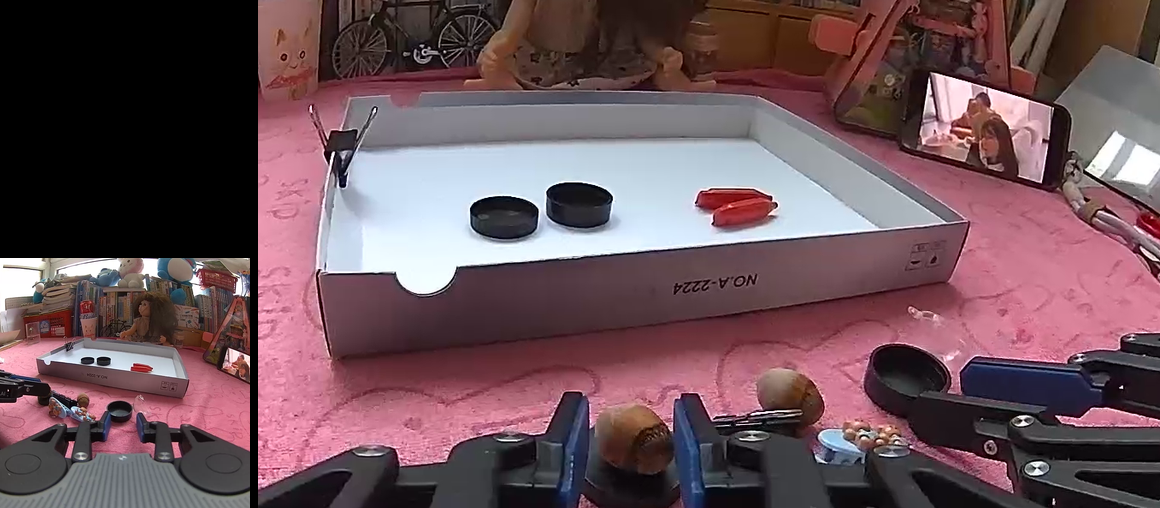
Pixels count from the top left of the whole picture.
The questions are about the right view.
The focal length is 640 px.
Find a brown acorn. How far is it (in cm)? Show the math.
Pixel: (636, 439)
Edges: (634, 404), (634, 471)
Span in the image = 471 - 404 = 67 px
True span ≈ 1.8 cm
Depth = focal length · true span / span in the image = 640 · 1.8 / 67 = 17.2 cm
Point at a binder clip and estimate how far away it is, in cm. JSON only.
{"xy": [343, 144], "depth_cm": 29.6}
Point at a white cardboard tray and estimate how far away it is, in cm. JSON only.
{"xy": [640, 289], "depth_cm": 23.8}
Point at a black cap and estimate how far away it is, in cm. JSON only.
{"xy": [632, 494], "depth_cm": 16.7}
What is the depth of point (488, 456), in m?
0.10
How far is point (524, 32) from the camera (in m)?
0.55
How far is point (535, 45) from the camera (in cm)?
55.2
